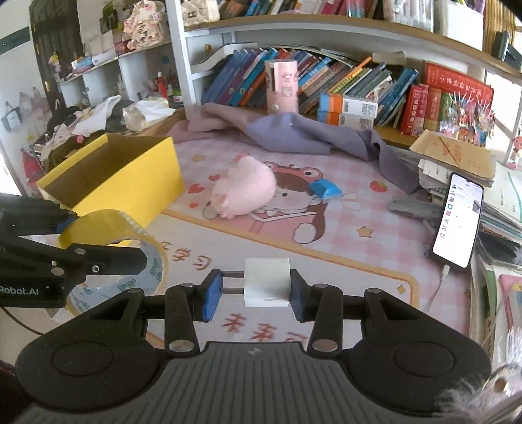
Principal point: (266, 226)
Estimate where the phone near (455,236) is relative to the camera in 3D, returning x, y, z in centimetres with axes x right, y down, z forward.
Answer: 31.0, 2.9, 27.6
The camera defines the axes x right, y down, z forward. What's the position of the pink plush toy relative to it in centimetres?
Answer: -0.6, -4.6, 35.9
